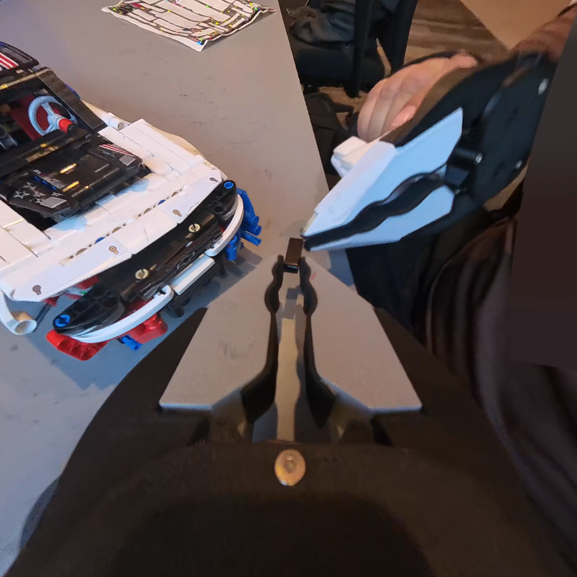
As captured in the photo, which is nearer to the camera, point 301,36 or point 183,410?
point 183,410

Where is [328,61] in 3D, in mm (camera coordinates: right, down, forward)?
(133, -743, 841)

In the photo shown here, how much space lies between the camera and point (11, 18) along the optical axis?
317 millimetres

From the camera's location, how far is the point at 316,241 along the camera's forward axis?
0.154 m

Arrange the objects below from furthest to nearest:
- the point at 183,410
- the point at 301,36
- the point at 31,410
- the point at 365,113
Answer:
the point at 301,36 → the point at 365,113 → the point at 31,410 → the point at 183,410

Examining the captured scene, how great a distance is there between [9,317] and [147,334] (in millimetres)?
48

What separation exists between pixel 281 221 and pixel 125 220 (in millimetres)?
122

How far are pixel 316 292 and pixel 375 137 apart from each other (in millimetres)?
152

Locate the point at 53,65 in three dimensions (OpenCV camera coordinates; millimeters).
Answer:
(-252, -241, 283)

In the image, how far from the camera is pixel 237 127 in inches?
10.62

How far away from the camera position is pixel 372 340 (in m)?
0.082

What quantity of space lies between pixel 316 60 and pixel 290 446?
110.7cm

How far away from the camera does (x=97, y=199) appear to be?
4.98 inches

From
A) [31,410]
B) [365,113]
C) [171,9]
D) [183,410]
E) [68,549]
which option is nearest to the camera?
[68,549]

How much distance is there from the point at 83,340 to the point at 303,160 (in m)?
0.232

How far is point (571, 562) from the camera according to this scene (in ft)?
0.602

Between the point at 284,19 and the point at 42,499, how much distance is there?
1.314 m

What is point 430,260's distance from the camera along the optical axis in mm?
314

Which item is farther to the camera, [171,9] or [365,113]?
[171,9]

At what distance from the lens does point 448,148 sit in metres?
0.141

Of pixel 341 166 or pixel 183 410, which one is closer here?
pixel 183 410

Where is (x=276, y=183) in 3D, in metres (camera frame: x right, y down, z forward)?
(-0.010, -0.097, 0.239)

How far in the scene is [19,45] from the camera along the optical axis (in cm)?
29.3
